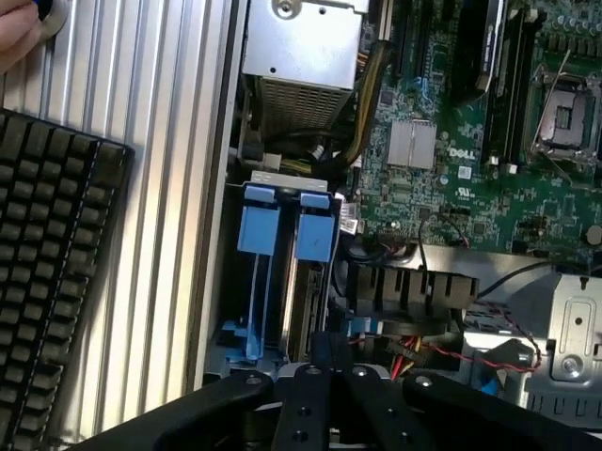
How far is the silver power supply at (x=304, y=41) away from the slatted worktop at (x=145, y=188)? Measure in cm. No need to be exact. Spell it out.
Answer:
Twenty-three centimetres.
Which is farther from the spot the photo was taken from, point (x=308, y=101) or point (x=258, y=56)?
Answer:
Point (x=308, y=101).
From this vantage point, how far off is the green motherboard at (x=452, y=184)? Measure in cm. No need to be exact. Spell it out.
Answer:
Thirty-seven centimetres.
